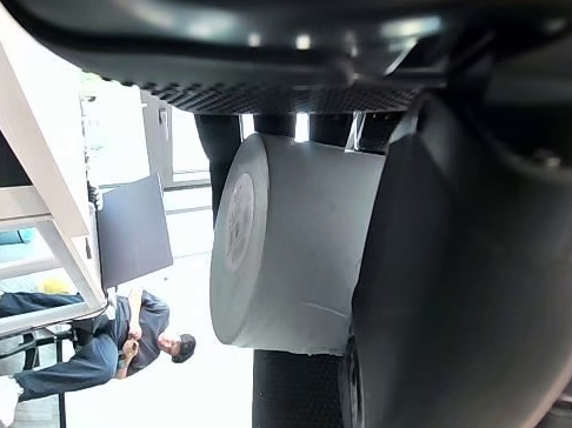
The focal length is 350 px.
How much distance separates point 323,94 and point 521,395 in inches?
2.20

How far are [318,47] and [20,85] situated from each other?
1.436ft

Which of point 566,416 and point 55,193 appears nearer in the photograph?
point 566,416

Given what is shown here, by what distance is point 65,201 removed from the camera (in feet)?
1.830

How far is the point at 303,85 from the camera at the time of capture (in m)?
0.058

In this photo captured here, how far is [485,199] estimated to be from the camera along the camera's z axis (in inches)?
1.66

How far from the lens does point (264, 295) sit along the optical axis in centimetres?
9.6

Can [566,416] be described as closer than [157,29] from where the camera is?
No

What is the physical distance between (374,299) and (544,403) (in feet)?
0.091

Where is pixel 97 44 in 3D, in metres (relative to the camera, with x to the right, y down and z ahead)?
(-0.027, -0.025, 0.051)

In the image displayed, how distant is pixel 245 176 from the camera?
107 millimetres

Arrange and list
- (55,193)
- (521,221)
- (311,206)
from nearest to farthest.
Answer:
(521,221)
(311,206)
(55,193)

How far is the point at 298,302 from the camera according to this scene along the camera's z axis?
98mm

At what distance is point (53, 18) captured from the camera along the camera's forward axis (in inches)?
1.86

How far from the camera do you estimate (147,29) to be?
0.157 ft

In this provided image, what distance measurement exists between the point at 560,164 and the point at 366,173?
0.062 metres

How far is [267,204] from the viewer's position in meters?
0.091

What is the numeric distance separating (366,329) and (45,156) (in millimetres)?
522

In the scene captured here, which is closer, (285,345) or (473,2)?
(473,2)

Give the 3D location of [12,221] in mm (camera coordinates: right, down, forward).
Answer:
(-490, 13, 628)

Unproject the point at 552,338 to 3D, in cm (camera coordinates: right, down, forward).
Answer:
(3.4, 1.6, 4.5)

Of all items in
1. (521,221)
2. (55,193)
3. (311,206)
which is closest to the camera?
(521,221)

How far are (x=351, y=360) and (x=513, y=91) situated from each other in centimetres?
6.3
